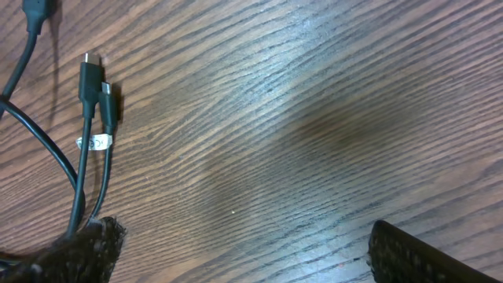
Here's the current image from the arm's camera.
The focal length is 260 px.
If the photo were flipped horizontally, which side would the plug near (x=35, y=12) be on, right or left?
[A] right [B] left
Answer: [A]
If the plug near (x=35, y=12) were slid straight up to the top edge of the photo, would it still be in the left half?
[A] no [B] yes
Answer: [B]
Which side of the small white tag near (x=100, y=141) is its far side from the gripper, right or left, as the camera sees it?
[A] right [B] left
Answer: [B]
